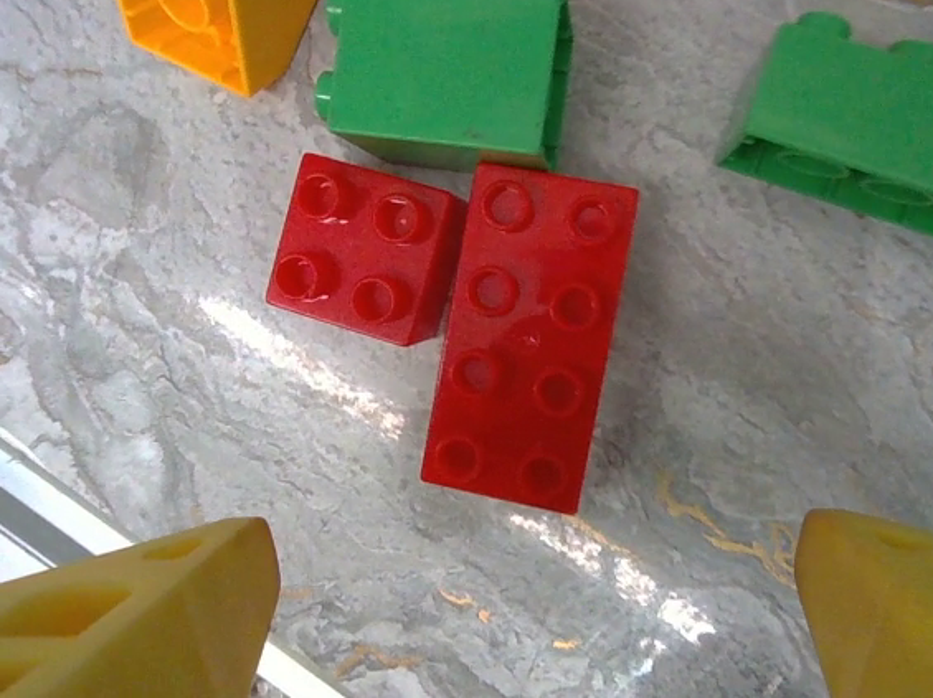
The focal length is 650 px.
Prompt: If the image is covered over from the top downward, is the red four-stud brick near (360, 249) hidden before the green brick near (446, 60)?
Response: no

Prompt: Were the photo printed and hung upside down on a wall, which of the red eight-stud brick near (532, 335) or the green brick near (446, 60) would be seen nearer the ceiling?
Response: the red eight-stud brick

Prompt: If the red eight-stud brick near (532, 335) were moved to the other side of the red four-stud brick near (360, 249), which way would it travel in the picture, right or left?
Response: left

